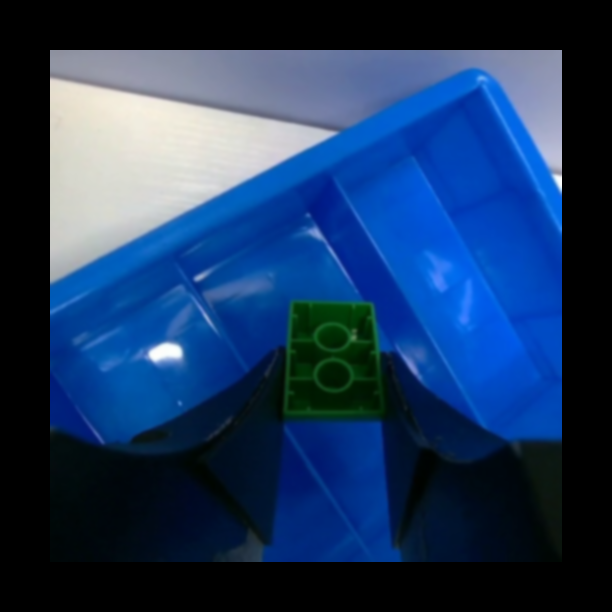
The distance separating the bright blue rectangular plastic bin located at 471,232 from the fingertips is 15.8 centimeters.
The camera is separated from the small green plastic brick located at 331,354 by 14.0 centimeters.
